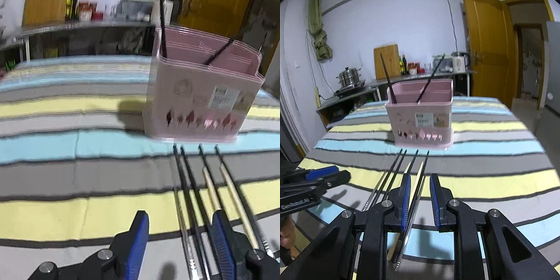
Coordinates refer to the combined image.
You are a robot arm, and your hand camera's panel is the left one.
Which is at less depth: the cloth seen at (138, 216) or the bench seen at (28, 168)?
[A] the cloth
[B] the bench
[A] the cloth
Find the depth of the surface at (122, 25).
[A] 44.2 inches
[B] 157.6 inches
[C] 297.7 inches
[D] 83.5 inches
[A] 44.2 inches
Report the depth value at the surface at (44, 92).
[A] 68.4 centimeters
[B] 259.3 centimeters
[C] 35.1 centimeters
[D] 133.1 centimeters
[C] 35.1 centimeters
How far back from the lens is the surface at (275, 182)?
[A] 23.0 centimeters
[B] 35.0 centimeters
[A] 23.0 centimeters
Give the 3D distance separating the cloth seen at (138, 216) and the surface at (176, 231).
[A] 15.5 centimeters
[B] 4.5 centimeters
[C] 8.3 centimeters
[C] 8.3 centimeters
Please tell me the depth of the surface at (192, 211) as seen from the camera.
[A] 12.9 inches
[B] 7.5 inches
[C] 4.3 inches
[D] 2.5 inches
[B] 7.5 inches
